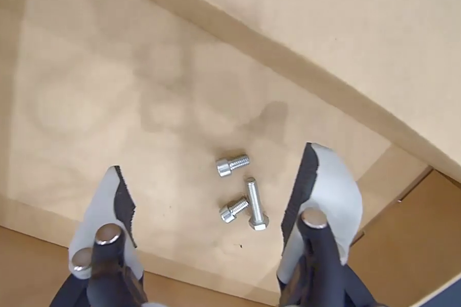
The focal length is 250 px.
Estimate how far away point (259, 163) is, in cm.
16.9
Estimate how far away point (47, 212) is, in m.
0.190
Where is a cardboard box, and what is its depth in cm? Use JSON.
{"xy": [69, 76], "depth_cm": 13.8}
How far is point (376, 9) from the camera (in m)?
0.075
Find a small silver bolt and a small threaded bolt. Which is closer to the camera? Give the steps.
Small silver bolt: at (258, 220), depth ≈ 18.4 cm
Small threaded bolt: at (224, 166), depth ≈ 16.3 cm
Depths: 16.3 < 18.4
Closer to the camera: small threaded bolt
